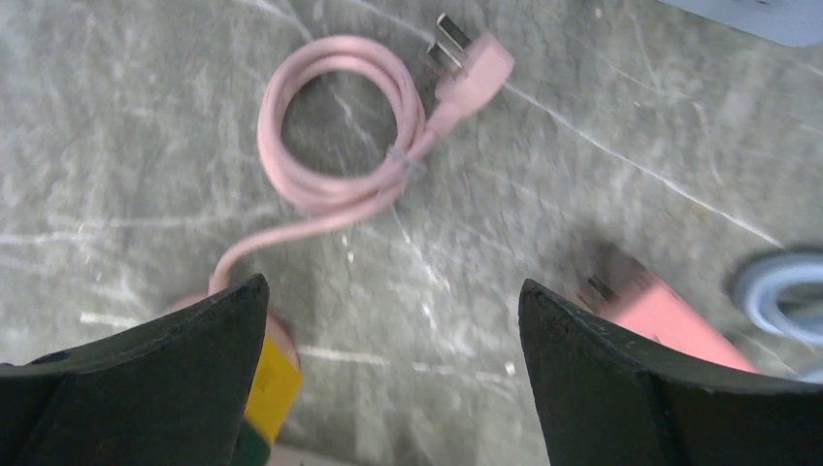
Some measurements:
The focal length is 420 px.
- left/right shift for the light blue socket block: 18 cm right
